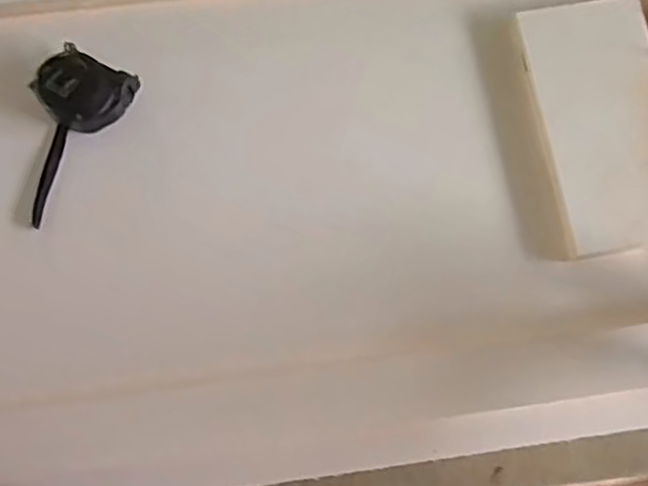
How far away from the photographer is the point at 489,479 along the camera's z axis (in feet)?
1.64

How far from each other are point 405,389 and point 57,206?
1.037 ft

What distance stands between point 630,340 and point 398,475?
21.3cm

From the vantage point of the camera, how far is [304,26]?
0.60 m

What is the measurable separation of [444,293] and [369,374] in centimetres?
8.9

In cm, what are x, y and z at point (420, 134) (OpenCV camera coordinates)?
(8.3, -8.8, 56.8)

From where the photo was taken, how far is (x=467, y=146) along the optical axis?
56.1cm

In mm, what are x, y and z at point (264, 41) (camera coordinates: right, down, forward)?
(-49, -168, 591)

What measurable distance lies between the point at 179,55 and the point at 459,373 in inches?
13.79

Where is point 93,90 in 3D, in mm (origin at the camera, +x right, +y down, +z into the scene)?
(-177, -114, 538)

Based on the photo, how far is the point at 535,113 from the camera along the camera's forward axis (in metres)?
0.56

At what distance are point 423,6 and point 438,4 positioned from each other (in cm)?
1.4

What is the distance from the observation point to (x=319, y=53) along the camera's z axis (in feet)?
1.94

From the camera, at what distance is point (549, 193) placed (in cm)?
53.5

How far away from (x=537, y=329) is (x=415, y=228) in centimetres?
12.8

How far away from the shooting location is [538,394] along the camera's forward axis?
19.74 inches

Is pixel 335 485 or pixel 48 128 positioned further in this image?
pixel 48 128

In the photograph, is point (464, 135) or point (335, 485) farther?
point (464, 135)

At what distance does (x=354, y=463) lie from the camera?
50.3 centimetres

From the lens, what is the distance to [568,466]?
1.645 ft

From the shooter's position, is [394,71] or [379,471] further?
[394,71]
